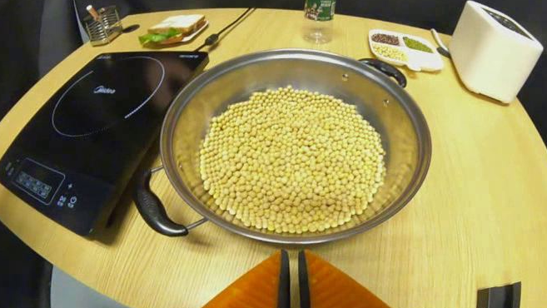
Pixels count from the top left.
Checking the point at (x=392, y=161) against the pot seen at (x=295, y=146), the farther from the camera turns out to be the pot seen at (x=295, y=146).
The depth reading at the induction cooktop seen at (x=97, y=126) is 29 cm.
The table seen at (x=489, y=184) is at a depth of 26 cm.
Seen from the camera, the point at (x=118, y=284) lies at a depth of 21 cm.
